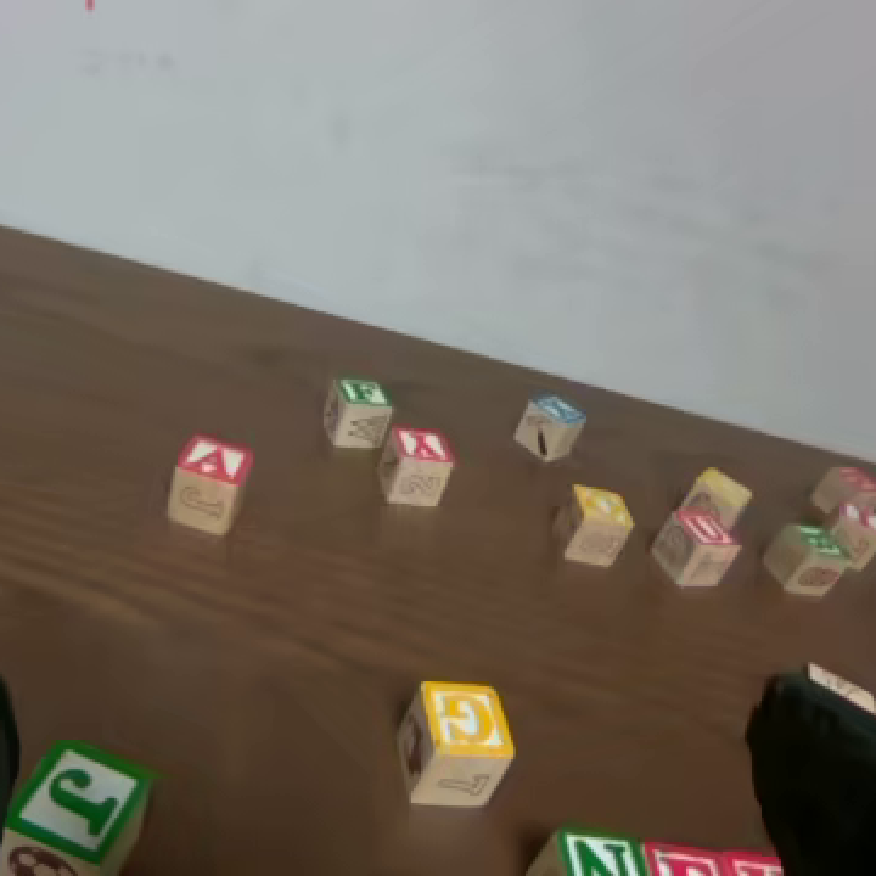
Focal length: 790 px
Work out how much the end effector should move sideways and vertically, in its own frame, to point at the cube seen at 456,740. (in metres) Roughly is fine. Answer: 0.03 to the right, 0.14 down
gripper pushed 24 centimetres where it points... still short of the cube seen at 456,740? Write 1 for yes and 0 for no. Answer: 0
